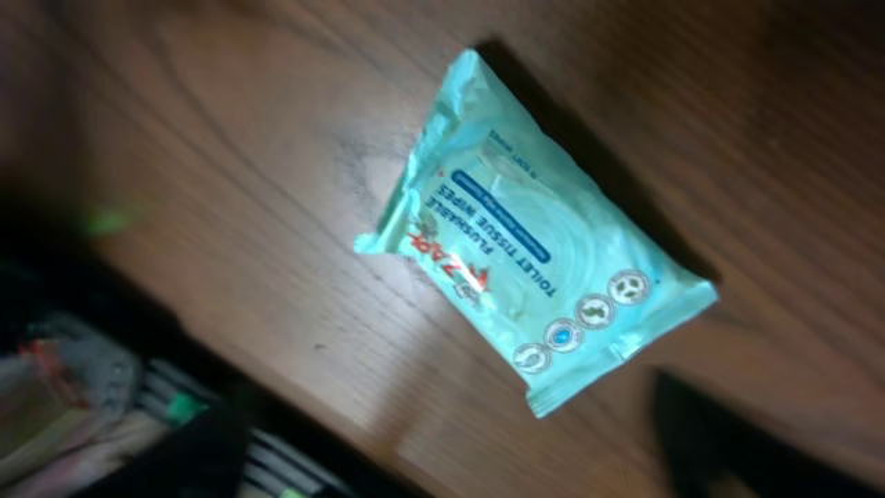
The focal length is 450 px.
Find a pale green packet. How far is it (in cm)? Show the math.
Location: (563, 284)
Opposite edges: (414, 149), (626, 359)
Span in the image = sqrt((626 - 414)^2 + (359 - 149)^2) = 298 px
Actual span: about 11.6 cm
Depth = focal length * actual span / span in the image = 450 * 11.6 / 298 = 17.5 cm
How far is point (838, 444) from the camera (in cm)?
18.8
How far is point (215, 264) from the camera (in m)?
0.245
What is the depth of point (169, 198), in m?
0.235
